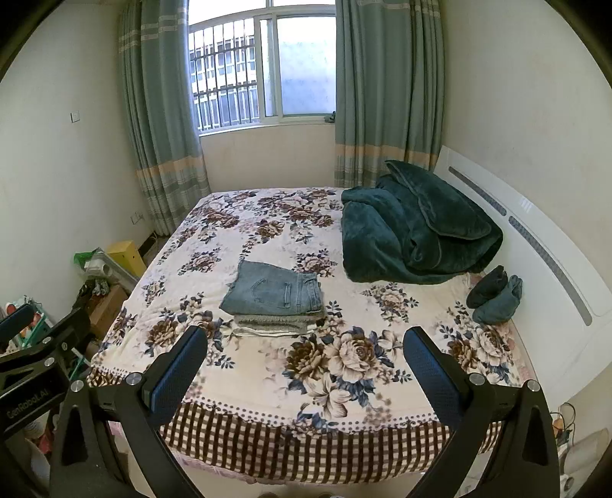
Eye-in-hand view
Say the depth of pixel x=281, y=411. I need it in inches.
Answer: 23.2 inches.
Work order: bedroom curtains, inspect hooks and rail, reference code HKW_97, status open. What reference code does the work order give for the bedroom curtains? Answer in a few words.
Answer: HKW_97
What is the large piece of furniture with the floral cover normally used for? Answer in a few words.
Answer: sleeping or resting
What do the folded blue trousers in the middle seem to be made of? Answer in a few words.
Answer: denim
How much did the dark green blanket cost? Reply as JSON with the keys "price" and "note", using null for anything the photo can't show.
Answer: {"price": null, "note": "The photo can't show what the blanket cost."}
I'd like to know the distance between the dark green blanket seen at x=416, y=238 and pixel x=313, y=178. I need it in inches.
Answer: 49.5 inches.
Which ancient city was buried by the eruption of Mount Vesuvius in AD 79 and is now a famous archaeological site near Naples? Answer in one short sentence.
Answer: The city was Pompeii.
